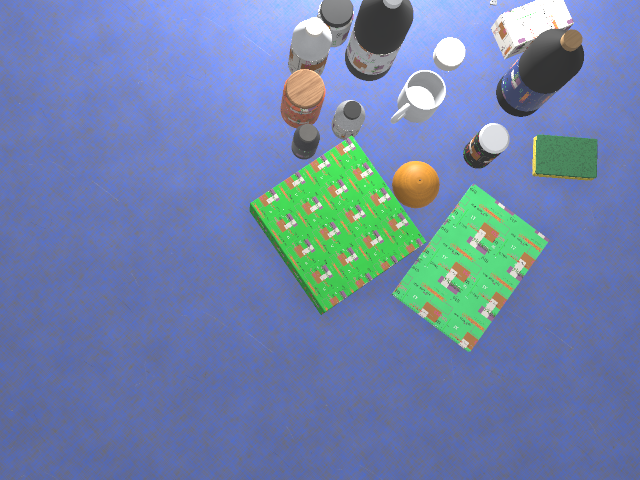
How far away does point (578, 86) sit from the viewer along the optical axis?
6.380ft

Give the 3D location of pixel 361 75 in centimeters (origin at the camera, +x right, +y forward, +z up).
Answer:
(7.5, 189.0, 29.6)

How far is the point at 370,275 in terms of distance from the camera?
178.0 centimetres

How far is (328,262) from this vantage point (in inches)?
69.98

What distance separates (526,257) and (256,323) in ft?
1.623

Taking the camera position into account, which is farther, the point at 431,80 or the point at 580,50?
the point at 431,80

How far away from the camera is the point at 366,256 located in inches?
70.23

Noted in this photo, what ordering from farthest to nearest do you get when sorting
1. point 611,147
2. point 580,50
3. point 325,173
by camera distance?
1. point 611,147
2. point 325,173
3. point 580,50

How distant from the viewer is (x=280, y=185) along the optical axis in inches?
70.43

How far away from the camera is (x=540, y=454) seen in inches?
72.70

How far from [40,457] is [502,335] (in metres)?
0.827

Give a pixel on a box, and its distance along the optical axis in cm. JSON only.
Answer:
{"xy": [336, 225], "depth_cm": 178.7}

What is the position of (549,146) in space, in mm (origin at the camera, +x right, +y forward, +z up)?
(414, 1897, 169)

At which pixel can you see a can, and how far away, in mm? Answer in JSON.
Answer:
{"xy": [486, 145], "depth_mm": 1776}

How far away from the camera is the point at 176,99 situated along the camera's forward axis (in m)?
1.882

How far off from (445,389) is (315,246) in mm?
347

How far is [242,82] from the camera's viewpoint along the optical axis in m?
1.895

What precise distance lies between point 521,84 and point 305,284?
19.68 inches

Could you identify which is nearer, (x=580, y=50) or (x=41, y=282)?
(x=580, y=50)
